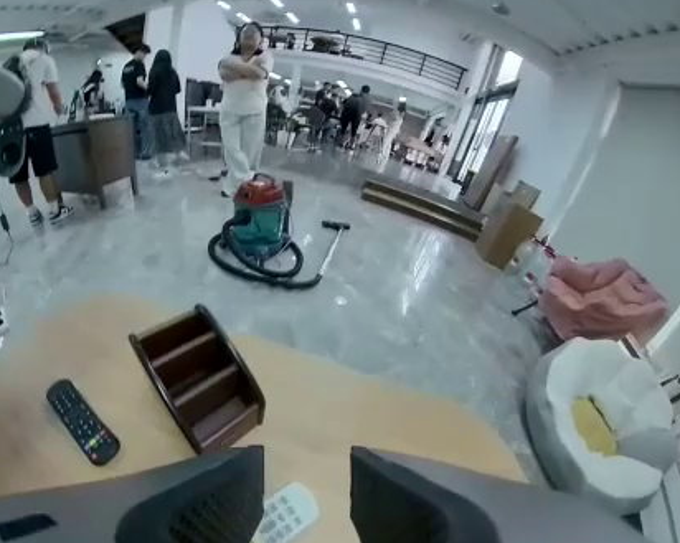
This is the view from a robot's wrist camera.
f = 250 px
Query: Do you see a black remote anywhere?
Result: Yes.
Query: Depth reading at the surface at (114, 349)?
Result: 30.4cm.
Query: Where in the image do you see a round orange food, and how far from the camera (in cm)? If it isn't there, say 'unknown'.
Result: unknown
Query: What's farther from the viewpoint: the surface at (85, 421) or the surface at (477, 276)?
Result: The surface at (477, 276).
